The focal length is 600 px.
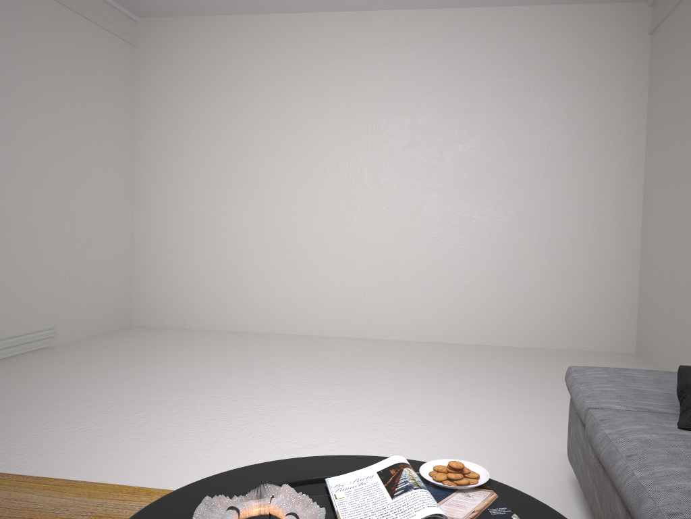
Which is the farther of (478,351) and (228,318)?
(228,318)

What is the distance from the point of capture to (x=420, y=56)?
18.9 ft

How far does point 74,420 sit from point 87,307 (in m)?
2.66

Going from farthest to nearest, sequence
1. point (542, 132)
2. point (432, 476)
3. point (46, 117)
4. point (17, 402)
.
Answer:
point (542, 132), point (46, 117), point (17, 402), point (432, 476)

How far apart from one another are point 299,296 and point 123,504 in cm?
389

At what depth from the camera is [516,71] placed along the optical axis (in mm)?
5638

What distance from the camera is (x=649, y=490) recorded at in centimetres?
146

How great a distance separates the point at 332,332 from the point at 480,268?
1.60m

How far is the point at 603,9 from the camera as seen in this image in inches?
216

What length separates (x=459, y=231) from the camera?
5781 millimetres

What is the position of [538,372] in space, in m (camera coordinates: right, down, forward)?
(1.32, 0.87, 4.65)

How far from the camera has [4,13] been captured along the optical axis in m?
4.48

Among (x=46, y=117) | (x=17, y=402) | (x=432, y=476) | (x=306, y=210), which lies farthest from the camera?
(x=306, y=210)

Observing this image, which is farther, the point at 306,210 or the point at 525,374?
the point at 306,210

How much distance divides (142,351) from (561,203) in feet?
13.1

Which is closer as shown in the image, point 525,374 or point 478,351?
point 525,374

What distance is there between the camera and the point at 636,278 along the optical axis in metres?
5.54

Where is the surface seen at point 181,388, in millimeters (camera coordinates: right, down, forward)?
(-1228, 835, 3903)

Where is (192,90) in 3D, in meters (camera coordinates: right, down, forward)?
(-1.82, -1.74, 6.16)

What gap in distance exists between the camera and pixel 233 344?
214 inches

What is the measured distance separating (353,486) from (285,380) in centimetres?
291

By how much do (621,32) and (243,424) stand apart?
4783 mm

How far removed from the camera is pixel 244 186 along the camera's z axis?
240 inches
